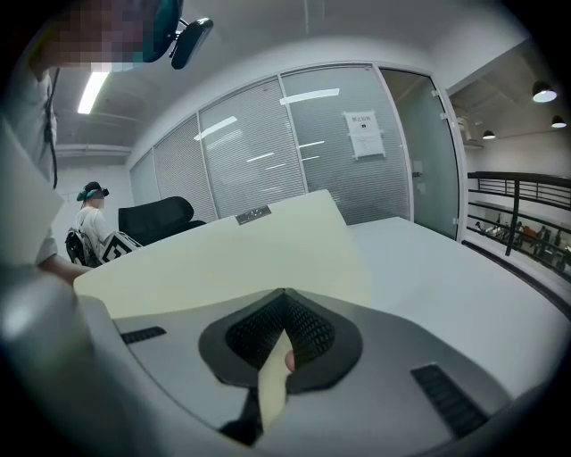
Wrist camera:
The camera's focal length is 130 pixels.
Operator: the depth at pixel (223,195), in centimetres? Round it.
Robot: approx. 142 centimetres
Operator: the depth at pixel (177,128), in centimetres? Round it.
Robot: approx. 130 centimetres
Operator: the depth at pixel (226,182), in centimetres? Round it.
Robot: approx. 137 centimetres
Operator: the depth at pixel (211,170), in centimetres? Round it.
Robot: approx. 137 centimetres
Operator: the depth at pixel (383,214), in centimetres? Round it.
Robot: approx. 117 centimetres
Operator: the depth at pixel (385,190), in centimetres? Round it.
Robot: approx. 111 centimetres
